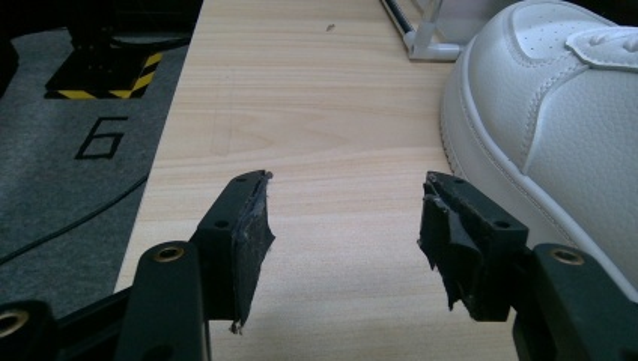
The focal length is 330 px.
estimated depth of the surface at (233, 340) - 11.3cm
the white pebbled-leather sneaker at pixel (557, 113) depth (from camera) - 12.3cm
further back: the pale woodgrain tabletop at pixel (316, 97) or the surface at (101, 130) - the surface at (101, 130)
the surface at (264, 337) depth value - 11.4cm
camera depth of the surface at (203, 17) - 27.8cm
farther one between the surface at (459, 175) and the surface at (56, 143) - the surface at (56, 143)
